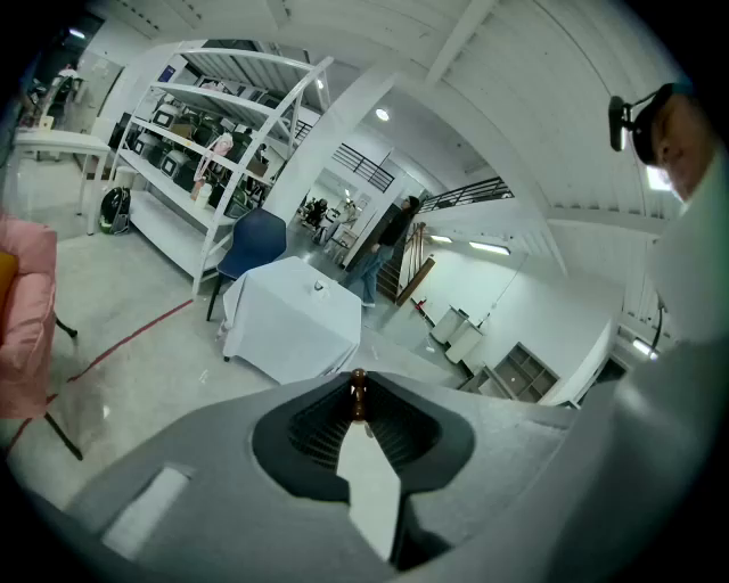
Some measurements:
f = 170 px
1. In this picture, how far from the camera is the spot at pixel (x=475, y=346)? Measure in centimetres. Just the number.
292
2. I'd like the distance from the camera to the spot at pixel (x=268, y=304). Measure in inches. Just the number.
30
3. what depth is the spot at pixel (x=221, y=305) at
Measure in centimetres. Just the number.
123
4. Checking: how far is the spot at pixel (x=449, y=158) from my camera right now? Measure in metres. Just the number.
5.20
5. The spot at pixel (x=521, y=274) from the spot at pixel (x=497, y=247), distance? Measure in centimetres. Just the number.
74
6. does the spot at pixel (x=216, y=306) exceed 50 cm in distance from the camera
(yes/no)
yes
